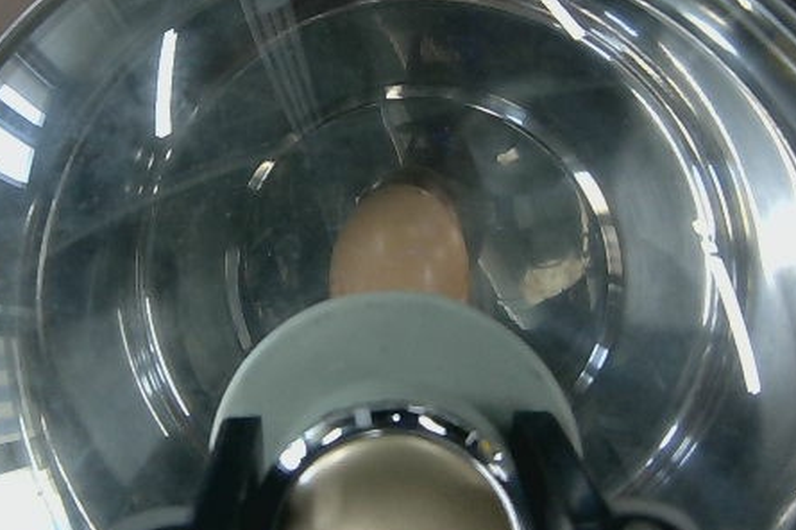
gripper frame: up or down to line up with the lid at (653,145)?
Up
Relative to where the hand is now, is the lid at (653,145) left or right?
Right
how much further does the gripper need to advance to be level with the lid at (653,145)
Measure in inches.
3.6 in
